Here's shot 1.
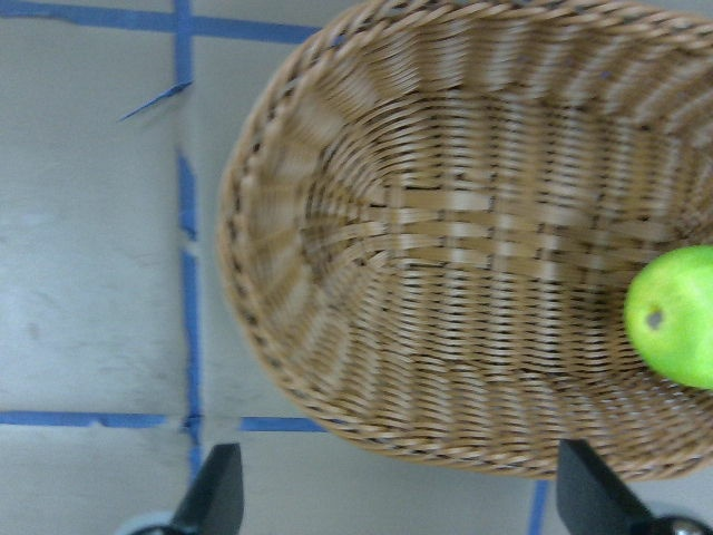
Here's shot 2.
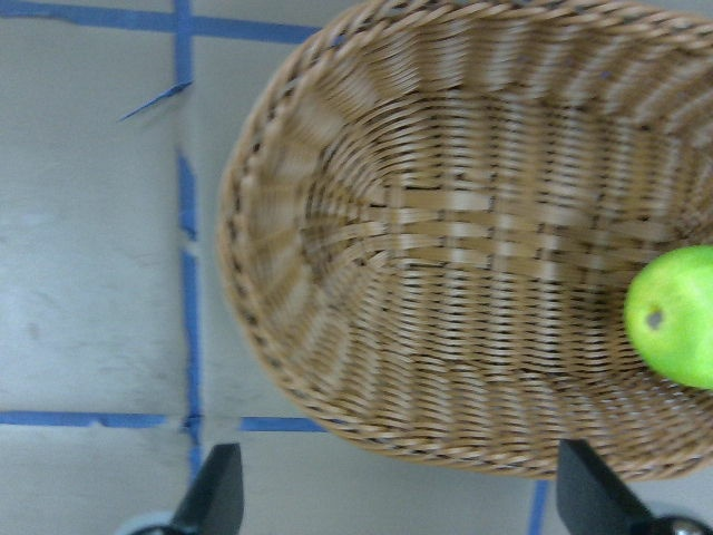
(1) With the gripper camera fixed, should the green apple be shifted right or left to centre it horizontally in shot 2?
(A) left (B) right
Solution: (A)
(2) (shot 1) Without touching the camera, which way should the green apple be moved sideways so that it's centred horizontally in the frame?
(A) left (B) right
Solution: (A)
